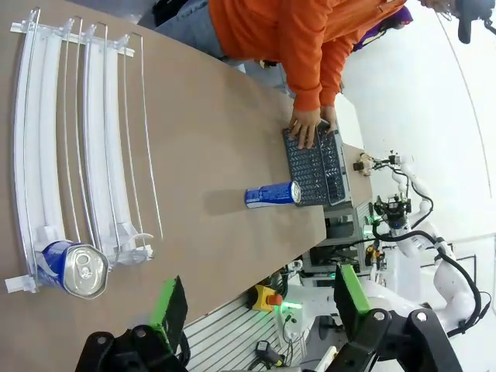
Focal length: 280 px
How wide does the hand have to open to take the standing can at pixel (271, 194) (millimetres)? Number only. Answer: 48
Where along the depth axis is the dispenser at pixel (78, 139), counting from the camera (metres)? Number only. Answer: 0.353
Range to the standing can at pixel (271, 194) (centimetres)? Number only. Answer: 65.8
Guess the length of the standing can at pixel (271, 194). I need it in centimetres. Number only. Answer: 14.5
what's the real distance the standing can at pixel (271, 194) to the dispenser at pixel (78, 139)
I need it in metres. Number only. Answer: 0.435
